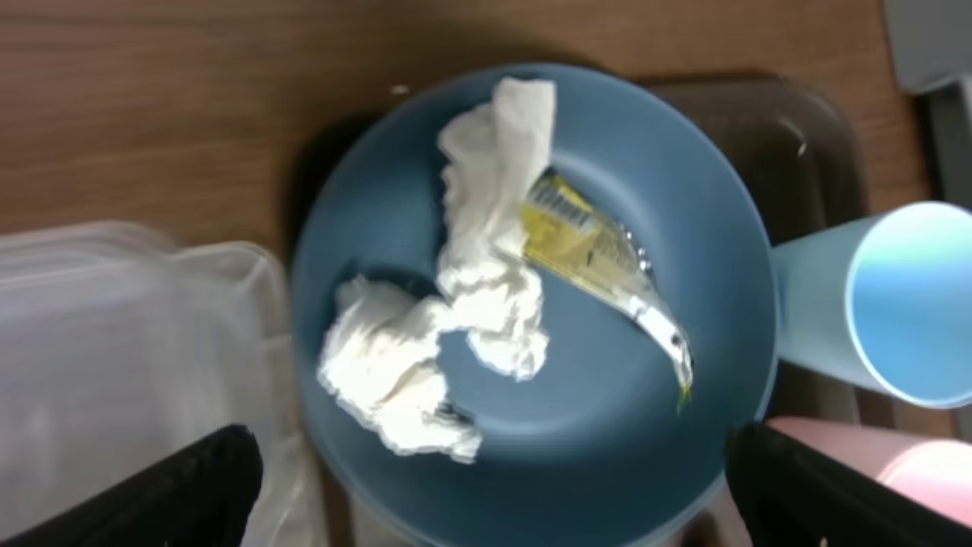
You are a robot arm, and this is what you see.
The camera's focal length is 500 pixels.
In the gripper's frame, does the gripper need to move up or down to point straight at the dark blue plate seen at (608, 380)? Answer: down
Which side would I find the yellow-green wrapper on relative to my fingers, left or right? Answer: right
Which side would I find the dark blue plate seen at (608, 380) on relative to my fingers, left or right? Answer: right
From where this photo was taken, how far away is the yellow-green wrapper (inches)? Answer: 8.2
